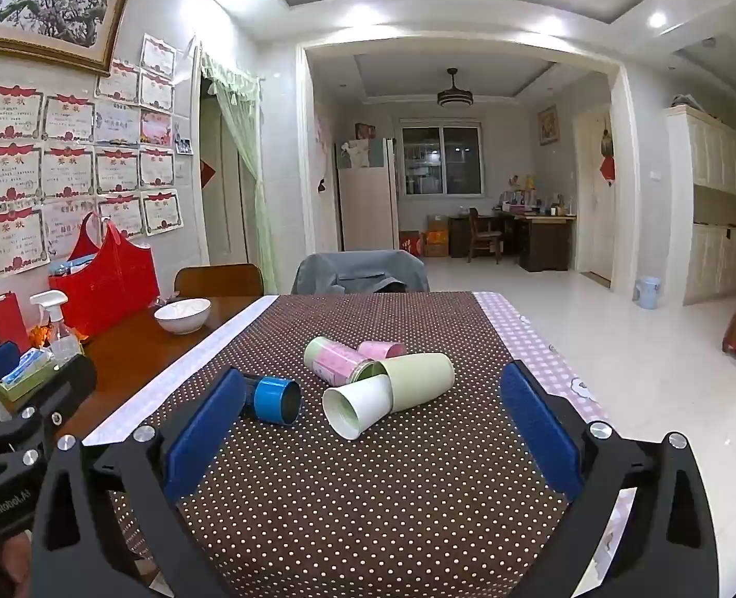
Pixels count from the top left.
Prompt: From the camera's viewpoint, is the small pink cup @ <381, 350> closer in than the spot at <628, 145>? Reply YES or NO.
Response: YES

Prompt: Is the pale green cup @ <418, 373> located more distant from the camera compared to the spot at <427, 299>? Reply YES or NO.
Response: NO

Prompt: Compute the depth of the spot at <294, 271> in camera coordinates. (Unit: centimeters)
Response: roughly 269.1 cm

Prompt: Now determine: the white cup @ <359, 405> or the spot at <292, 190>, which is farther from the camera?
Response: the spot at <292, 190>

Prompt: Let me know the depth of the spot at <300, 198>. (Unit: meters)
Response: roughly 2.504 m

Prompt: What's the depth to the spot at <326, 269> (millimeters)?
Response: roughly 1231 mm

